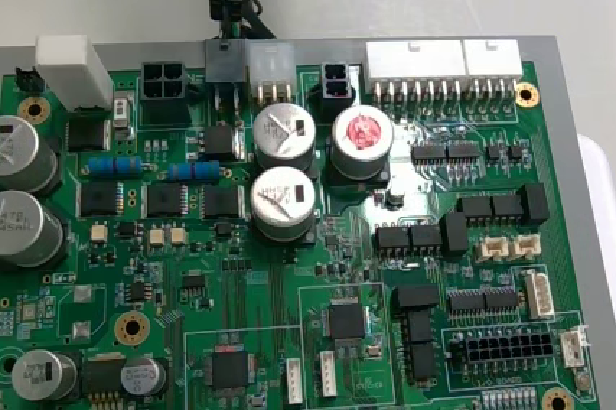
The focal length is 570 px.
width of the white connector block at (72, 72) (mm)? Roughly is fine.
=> 19 mm
